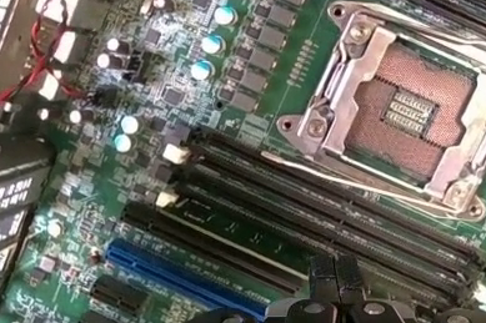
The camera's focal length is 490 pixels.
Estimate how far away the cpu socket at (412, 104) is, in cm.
21.6
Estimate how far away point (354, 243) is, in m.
0.225
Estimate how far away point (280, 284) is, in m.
0.224
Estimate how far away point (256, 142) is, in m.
0.226
